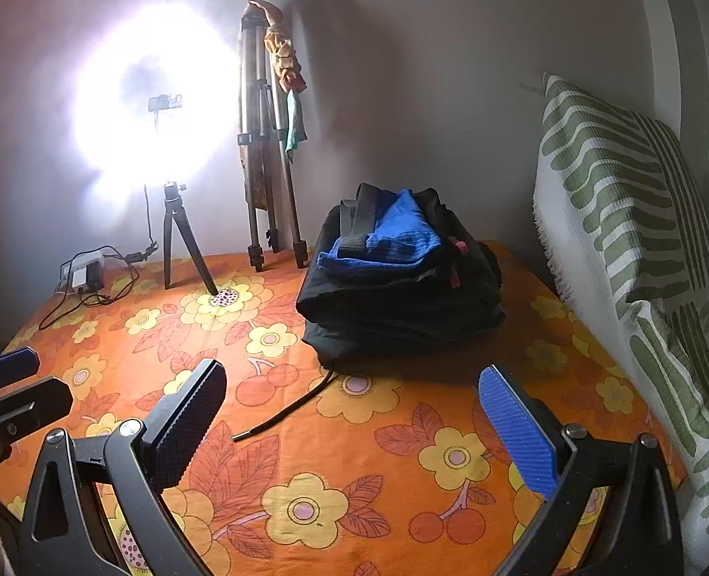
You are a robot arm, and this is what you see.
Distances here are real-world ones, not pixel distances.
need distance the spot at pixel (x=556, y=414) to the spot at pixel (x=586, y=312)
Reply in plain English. Straight-line distance, the spot at pixel (x=556, y=414) to the spot at pixel (x=586, y=312): 0.27 meters.
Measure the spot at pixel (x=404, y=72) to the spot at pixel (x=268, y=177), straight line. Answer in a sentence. In the real scene, the spot at pixel (x=404, y=72) and the spot at pixel (x=268, y=177) are separated by 0.33 meters, point to point.
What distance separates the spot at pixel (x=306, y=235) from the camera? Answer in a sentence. From the lens, the spot at pixel (x=306, y=235) is about 0.64 meters away.
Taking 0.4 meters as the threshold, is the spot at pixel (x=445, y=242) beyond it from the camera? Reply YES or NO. NO
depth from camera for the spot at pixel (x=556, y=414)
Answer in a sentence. The camera sees the spot at pixel (x=556, y=414) at a depth of 0.27 meters.
